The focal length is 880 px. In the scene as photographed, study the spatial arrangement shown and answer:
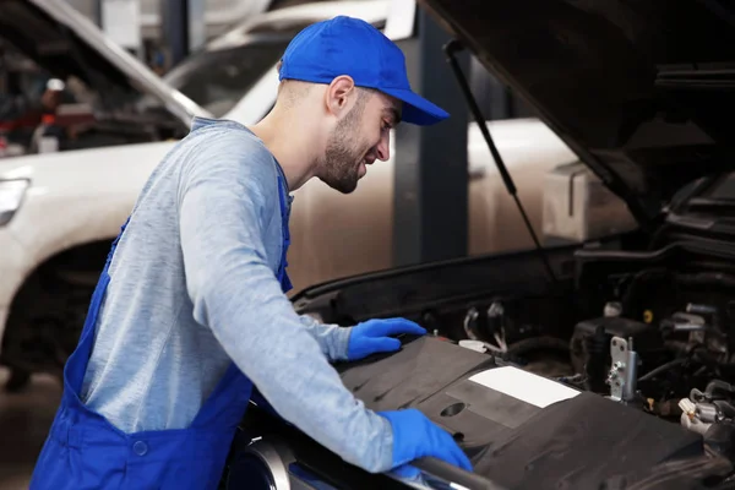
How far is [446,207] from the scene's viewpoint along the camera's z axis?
136 inches

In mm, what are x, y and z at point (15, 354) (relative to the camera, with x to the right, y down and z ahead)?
(-1353, 421, 3361)

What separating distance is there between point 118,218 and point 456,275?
4.78 ft

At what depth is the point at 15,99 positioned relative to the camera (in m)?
8.20

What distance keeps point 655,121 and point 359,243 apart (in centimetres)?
154

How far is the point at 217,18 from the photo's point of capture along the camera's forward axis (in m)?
11.6

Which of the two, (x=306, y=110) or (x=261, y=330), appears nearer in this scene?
(x=261, y=330)

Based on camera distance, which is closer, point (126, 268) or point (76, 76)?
point (126, 268)

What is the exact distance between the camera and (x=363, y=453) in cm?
116

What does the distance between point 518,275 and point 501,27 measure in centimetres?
71

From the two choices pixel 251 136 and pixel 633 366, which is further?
pixel 633 366

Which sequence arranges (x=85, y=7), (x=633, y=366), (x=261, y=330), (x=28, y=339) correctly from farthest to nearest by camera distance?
(x=85, y=7) → (x=28, y=339) → (x=633, y=366) → (x=261, y=330)

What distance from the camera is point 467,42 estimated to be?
229 centimetres

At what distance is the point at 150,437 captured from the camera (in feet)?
4.58

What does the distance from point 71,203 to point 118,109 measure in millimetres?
1289

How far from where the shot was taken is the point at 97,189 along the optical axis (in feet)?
10.5

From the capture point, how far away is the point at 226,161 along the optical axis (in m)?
1.28

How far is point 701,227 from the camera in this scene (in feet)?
7.59

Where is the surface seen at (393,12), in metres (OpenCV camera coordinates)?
(0.09, -0.80, 3.03)

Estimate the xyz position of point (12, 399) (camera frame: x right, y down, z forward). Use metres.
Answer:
(-1.64, 0.72, 4.04)

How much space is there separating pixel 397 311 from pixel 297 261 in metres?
1.37

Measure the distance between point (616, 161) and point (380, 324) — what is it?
1.09 metres

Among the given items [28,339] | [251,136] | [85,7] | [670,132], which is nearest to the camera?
[251,136]
